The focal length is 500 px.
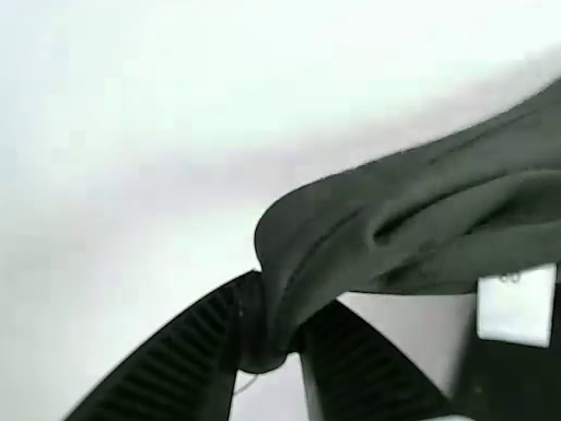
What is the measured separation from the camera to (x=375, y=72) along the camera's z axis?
0.257 metres

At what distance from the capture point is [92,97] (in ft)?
0.925

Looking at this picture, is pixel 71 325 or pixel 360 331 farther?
pixel 71 325

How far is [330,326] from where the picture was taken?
11.4 centimetres

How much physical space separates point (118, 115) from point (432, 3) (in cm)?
17.7

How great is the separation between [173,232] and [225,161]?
4.9 cm

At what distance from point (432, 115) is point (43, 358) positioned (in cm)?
25.3

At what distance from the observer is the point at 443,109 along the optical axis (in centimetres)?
25.4

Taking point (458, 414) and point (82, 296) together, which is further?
point (82, 296)

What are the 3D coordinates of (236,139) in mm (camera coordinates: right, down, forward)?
(-24, -39, 272)

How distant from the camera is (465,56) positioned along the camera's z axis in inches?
9.90

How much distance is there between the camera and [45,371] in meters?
0.286

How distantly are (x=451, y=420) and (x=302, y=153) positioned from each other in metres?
0.196

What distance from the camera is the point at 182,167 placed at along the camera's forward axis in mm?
277

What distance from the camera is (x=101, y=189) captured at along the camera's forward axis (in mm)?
282

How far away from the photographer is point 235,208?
27.3 cm

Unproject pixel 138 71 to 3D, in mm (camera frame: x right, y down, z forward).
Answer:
(-79, -77, 278)

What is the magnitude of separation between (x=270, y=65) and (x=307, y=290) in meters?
0.176

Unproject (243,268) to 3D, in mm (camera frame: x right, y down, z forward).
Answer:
(-20, 32, 273)

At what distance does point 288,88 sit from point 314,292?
0.549ft
